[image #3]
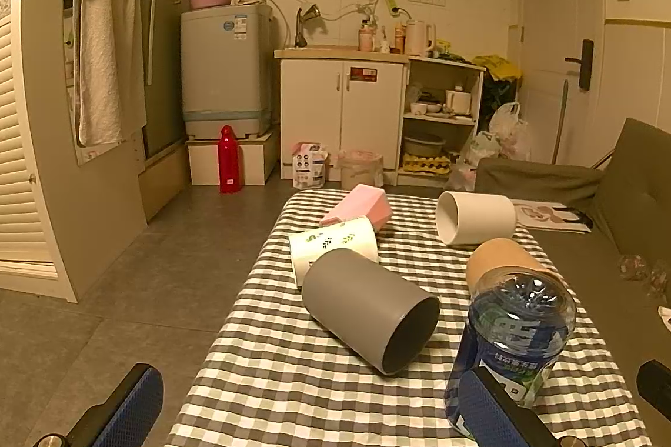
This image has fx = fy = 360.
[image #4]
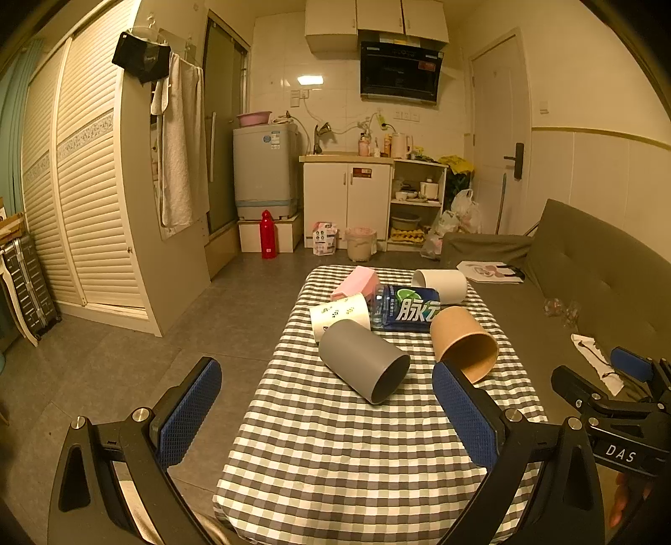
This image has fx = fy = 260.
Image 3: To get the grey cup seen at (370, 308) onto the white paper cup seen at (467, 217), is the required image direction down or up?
up
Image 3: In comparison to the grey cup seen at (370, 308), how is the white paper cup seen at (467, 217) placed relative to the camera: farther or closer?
farther
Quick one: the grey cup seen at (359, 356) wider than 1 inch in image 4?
yes
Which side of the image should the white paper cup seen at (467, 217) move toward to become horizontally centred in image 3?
left
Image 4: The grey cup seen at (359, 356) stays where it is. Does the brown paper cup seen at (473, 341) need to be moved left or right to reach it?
left
